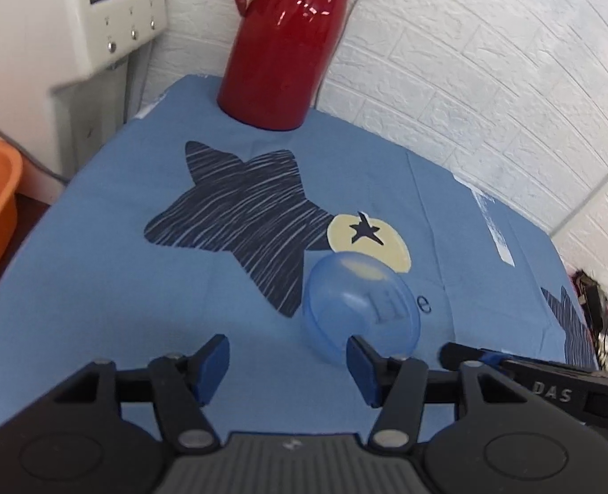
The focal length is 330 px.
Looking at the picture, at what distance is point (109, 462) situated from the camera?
0.144 feet

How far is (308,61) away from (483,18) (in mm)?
307

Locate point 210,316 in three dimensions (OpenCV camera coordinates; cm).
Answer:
(-7.2, 5.3, 24.5)

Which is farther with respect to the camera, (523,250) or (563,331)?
(523,250)

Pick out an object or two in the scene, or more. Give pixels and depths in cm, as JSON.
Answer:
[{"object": "blue bowl", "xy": [361, 306], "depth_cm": 30.3}, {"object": "glossy red thermos jug", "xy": [285, 50], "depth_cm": 37.2}, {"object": "small star", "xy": [364, 229], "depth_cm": 38.0}]

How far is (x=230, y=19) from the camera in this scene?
0.428 metres

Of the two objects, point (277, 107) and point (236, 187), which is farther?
point (277, 107)

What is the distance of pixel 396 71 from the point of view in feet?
1.573

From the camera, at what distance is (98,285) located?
22.2 cm

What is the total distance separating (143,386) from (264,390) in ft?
0.502

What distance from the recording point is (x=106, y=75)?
409mm

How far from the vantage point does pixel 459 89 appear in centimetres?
48.3

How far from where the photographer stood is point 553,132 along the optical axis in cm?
49.6

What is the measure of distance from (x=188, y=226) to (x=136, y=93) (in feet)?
1.357

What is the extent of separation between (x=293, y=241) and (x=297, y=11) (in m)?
0.288

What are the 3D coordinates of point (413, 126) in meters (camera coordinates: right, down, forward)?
(0.198, -0.218, 0.551)

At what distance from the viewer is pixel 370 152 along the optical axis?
51.2 cm

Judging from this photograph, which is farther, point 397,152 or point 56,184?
point 397,152
